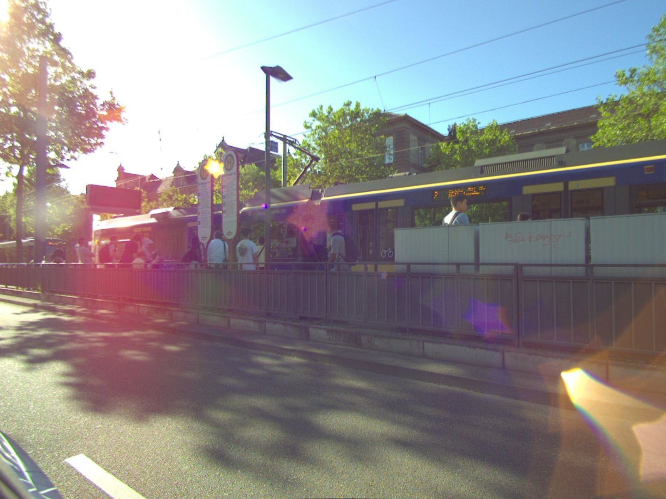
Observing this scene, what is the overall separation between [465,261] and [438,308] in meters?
0.67

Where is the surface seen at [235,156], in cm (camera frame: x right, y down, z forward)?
(-190, -176, 817)

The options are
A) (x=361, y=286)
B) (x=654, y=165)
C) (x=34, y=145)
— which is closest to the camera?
(x=361, y=286)

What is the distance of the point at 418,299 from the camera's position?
212 inches

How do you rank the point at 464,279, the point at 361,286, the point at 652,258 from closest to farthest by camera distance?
the point at 652,258 → the point at 464,279 → the point at 361,286

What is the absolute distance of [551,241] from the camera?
453cm

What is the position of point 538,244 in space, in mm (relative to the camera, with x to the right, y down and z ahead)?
(2320, -57, 4624)

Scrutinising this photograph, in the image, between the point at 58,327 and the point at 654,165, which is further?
the point at 58,327

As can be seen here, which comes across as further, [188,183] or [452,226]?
[188,183]

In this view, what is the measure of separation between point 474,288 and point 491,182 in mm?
4291

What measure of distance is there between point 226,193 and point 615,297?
264 inches

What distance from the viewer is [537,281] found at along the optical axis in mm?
4530

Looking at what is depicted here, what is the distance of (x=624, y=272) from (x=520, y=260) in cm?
101

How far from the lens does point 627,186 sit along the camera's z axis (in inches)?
277

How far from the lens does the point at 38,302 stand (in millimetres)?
14211

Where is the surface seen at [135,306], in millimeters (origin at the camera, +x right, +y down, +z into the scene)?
(-4680, 1311, 9961)

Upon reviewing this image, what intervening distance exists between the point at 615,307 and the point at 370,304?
2927 millimetres

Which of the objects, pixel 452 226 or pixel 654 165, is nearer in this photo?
pixel 452 226

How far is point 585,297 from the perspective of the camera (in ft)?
13.9

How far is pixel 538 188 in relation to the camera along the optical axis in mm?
7909

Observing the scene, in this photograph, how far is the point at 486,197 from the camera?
854cm

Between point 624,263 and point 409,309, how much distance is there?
8.05ft

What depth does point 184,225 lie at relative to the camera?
15.7m
